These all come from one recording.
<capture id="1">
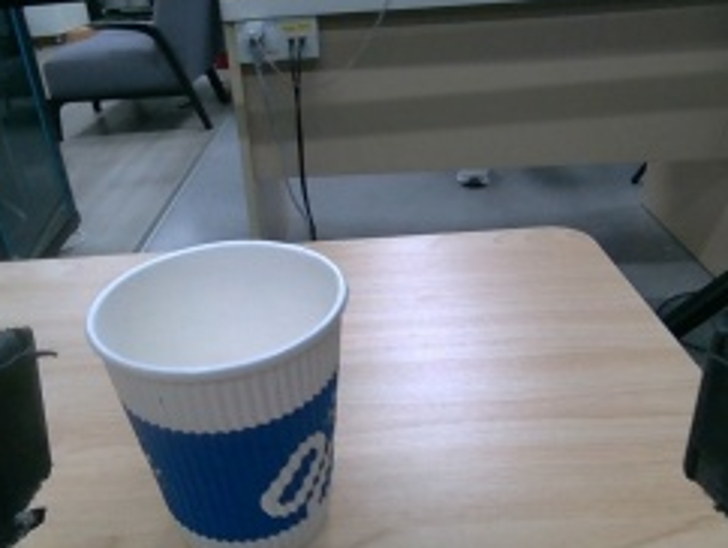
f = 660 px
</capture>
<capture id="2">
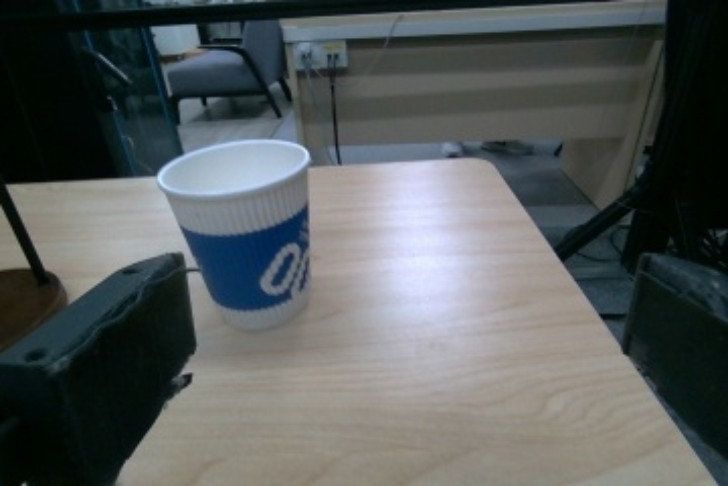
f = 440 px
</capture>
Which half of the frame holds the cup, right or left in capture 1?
left
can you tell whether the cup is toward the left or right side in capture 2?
left
